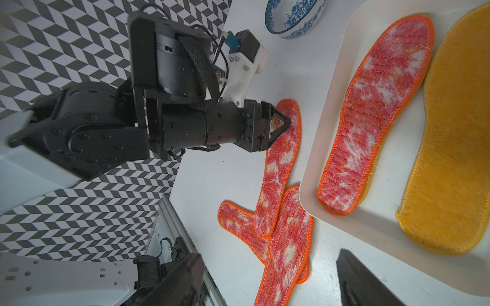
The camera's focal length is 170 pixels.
**Question:** Lining up with the blue-and-white floral bowl at pixel (291,16) — what's the left/right and up/down move for the gripper?
1. right: 2.6 inches, down: 6.8 inches
2. left: 2.6 inches, down: 6.8 inches
3. right: 2.6 inches, up: 6.8 inches
4. left: 2.6 inches, up: 6.8 inches
**Answer:** 3

**Question:** Left/right offset of the yellow insole at pixel (443,213) with respect to the end effector?
1. left: 7.3 inches
2. right: 7.3 inches
**Answer:** 2

**Question:** How far to go forward till I'm level with the yellow insole at pixel (443,213)?
1. 2.7 inches
2. 3.8 inches
**Answer:** 1

**Question:** find the forward offset of the blue-and-white floral bowl at pixel (291,16) from the fingertips along the gripper's pointing direction
1. 14.1 inches
2. 6.8 inches
**Answer:** 1

